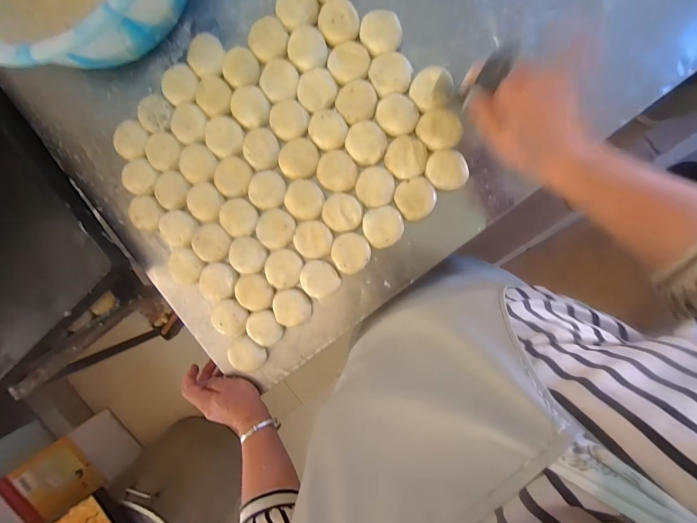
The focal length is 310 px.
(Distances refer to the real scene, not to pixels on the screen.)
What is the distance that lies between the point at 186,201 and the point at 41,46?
22.9cm

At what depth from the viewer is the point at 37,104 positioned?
20.46 inches

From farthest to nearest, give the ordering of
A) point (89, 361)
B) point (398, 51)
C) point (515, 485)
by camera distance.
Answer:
point (89, 361)
point (398, 51)
point (515, 485)

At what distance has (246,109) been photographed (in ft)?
1.50

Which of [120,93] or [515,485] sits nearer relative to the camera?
[515,485]

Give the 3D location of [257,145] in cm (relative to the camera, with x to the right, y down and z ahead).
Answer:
(-13.6, -17.4, 46.5)

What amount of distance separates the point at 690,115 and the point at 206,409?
1.67m

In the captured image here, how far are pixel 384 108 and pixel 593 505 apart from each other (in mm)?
451

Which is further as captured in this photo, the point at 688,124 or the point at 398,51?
the point at 688,124

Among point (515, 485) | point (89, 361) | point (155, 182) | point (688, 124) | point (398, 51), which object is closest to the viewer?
point (515, 485)

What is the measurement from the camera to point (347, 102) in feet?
1.47

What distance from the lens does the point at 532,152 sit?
32.6 centimetres

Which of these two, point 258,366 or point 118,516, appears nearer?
point 258,366

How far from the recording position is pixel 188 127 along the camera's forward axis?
46.9 cm

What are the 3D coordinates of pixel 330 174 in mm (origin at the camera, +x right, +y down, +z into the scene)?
(-27, -129, 459)

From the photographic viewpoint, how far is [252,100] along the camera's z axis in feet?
1.49

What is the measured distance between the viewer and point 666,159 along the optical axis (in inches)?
44.76

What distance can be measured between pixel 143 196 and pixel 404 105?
0.42 meters

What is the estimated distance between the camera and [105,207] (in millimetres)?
515

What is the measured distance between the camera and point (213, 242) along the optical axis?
1.575 feet

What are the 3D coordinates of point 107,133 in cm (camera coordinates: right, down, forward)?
(-39.6, -21.1, 51.1)

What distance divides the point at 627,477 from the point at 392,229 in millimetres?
350

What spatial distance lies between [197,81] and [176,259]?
271mm
